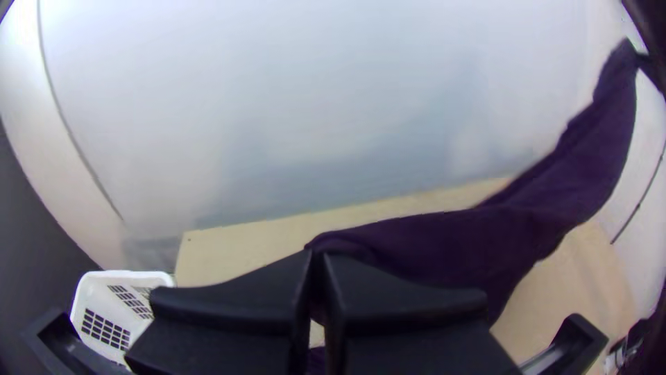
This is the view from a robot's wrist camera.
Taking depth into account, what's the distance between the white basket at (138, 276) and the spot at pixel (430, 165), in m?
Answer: 0.833 m
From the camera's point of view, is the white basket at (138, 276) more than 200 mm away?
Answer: Yep.
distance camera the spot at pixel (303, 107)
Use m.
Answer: Roughly 0.501 m.
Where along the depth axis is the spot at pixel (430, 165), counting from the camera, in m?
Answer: Looks like 0.647 m.
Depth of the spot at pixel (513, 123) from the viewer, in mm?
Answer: The camera is 566 mm from the spot at pixel (513, 123).
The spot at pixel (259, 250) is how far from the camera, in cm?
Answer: Looks like 47.7 cm.
